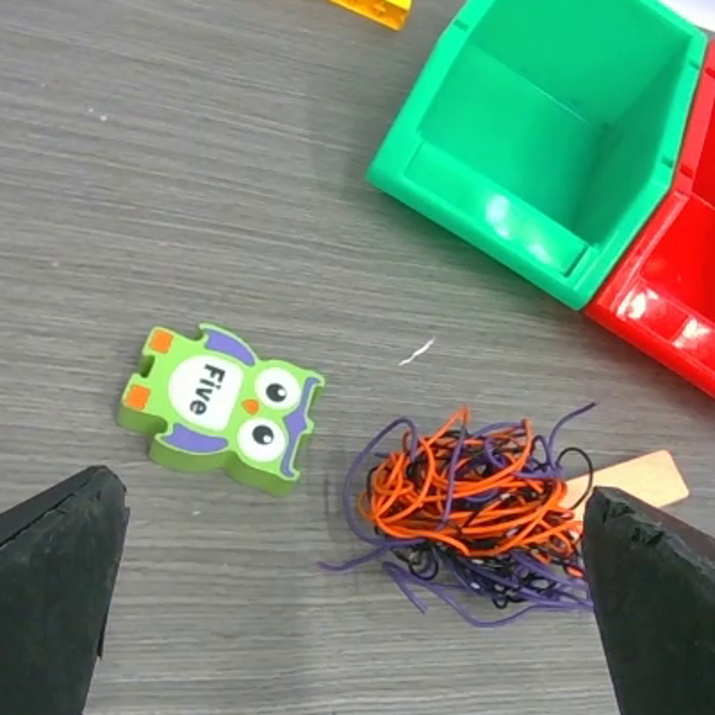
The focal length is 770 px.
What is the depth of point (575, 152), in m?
0.46
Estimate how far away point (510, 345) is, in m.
0.37
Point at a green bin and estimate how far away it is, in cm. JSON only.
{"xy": [528, 152], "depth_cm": 43.9}
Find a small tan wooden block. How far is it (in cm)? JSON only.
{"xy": [649, 468], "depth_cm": 35.5}
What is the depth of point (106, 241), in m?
0.32
